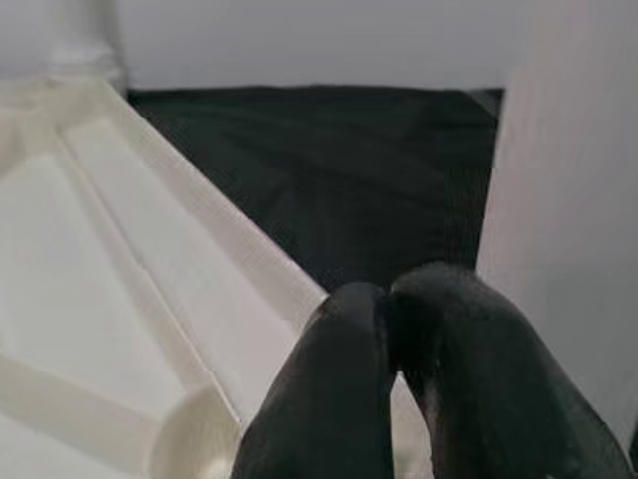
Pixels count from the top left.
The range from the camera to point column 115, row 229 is 316mm.
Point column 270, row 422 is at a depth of 66mm.
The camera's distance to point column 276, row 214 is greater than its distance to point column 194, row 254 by 62mm.
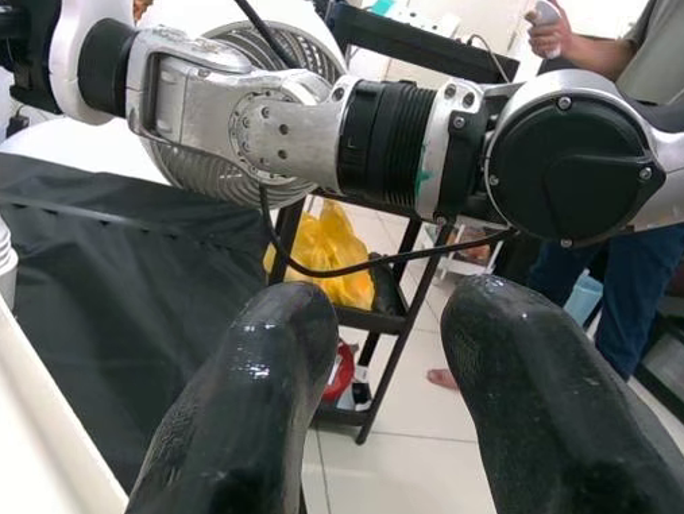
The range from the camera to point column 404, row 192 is 258mm.
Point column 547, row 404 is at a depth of 64mm.
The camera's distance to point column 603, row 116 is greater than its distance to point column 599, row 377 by 156mm.
